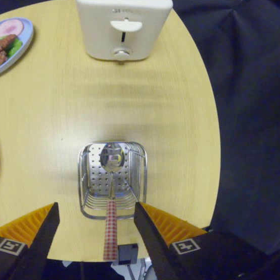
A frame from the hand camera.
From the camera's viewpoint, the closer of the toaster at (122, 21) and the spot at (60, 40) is the toaster at (122, 21).
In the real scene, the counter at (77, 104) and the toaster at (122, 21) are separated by 17.5 centimetres, point to point.
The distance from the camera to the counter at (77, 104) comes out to 25.7 centimetres.
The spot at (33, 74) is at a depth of 23.8 centimetres.
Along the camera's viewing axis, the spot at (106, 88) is 27.0 centimetres out.
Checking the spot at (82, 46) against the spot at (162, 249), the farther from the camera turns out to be the spot at (82, 46).
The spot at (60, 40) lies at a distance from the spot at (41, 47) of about 4.5 centimetres.
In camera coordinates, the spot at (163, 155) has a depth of 28.5 centimetres.
